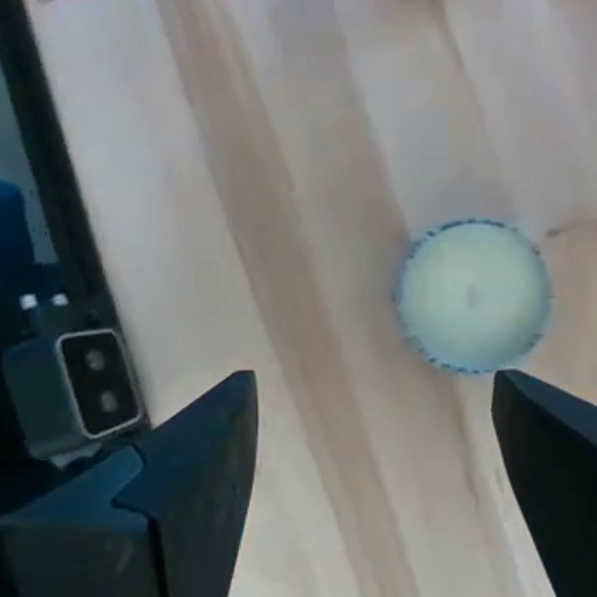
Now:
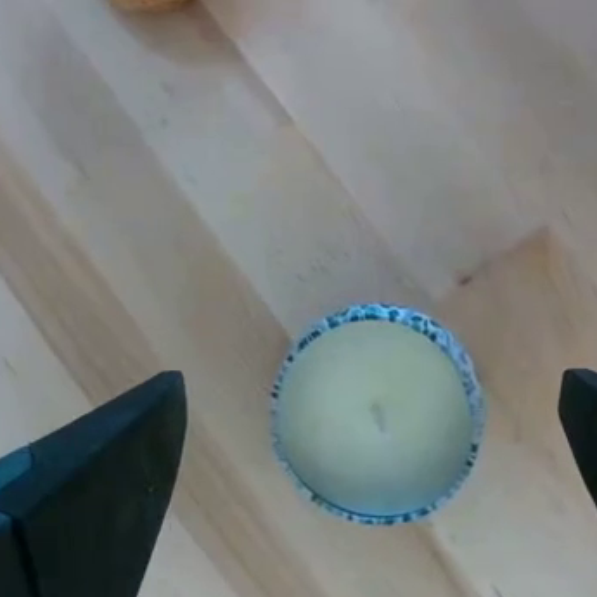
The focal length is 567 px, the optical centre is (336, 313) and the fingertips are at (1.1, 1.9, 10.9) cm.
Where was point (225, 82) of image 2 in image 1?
[425, 25]
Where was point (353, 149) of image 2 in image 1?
[504, 107]
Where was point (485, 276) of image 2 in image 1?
[568, 236]
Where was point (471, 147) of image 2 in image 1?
[588, 141]
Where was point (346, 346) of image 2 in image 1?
[465, 239]
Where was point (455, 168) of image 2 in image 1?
[573, 151]
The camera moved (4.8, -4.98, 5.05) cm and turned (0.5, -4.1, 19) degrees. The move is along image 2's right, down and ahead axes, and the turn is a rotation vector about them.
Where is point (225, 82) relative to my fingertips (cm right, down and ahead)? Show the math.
Match in image 1: (425, 25)
Lens distortion: small
Without the rotation = (425, 25) rotated by (-0.5, 4.1, -19) degrees = (367, 9)
Shift in x = 367 - 225 = 142 px
Pixels from centre = 367 - 336 = 31 px
Depth = (focal length * move right - pixels from centre * move ahead) / shift = (567 * 4.8 - 31 * 5.05) / 142 = (2721.6 - 156.55) / 142 = 2565.05 / 142 = 18.1 cm
Right of the camera = (x - centre x) * depth / focal length = (225 - 336) * 18.1 / 567 = -3.5 cm
Down from the camera = (y - centre y) * depth / focal length = (82 - 313) * 18.1 / 567 = -7.4 cm
From the fingertips = (right, down, depth) - fingertips = (-3.5, -7.4, 18.1) - (1.1, 1.9, 10.9) = (-4.6, -9.3, 7.2) cm
Would closing now pinch that exact spot? no
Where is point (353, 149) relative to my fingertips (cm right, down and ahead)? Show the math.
Match in image 1: (504, 107)
Lens distortion: small
Without the rotation = (504, 107) rotated by (-0.5, 4.1, -19) degrees = (470, 58)
Shift in x = 470 - 353 = 117 px
Pixels from centre = 470 - 336 = 134 px
Depth = (focal length * move right - pixels from centre * move ahead) / shift = (567 * 4.8 - 134 * 5.05) / 117 = (2721.6 - 676.7) / 117 = 2044.9 / 117 = 17.5 cm
Right of the camera = (x - centre x) * depth / focal length = (353 - 336) * 17.5 / 567 = 0.5 cm
Down from the camera = (y - centre y) * depth / focal length = (149 - 313) * 17.5 / 567 = -5.1 cm
From the fingertips = (right, down, depth) - fingertips = (0.5, -5.1, 17.5) - (1.1, 1.9, 10.9) = (-0.6, -7.0, 6.6) cm
Would closing now pinch that exact spot? no
